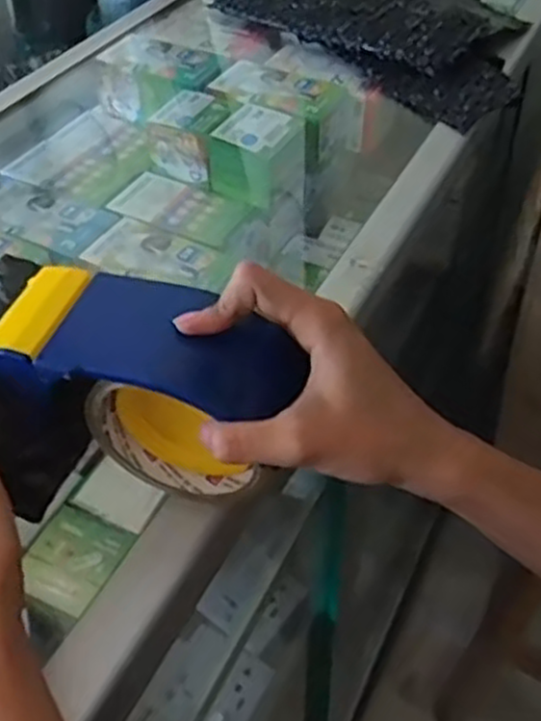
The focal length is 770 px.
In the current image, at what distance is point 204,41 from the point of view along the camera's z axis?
759 mm

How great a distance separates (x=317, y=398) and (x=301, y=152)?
0.376m

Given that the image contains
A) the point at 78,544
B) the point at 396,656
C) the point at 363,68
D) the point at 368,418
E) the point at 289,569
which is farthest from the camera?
the point at 396,656

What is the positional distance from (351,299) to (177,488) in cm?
17.4

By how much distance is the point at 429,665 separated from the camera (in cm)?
142.5

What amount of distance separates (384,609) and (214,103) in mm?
1002

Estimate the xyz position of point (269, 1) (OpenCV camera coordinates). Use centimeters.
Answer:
(-0.2, -37.7, 76.7)

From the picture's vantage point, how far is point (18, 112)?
2.521 feet

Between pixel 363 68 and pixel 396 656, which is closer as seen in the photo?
pixel 363 68

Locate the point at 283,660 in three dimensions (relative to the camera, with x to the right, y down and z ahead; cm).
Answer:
(2.6, 54.5, 151.8)

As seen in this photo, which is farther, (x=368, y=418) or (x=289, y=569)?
(x=289, y=569)

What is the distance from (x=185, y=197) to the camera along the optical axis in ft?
2.179

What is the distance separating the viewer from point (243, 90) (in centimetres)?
68.1

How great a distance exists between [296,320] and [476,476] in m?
0.099

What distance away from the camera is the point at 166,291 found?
0.356m

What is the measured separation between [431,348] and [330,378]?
874 mm

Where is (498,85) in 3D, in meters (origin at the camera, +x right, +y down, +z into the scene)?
(0.200, -0.241, 0.646)

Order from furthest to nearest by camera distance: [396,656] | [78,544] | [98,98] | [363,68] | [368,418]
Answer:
1. [396,656]
2. [98,98]
3. [363,68]
4. [78,544]
5. [368,418]

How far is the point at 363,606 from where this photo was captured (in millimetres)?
1389

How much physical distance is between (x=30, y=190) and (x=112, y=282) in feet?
1.214

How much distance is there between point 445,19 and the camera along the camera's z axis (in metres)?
0.697

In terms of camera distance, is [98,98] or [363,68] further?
[98,98]

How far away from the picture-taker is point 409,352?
117.6 centimetres
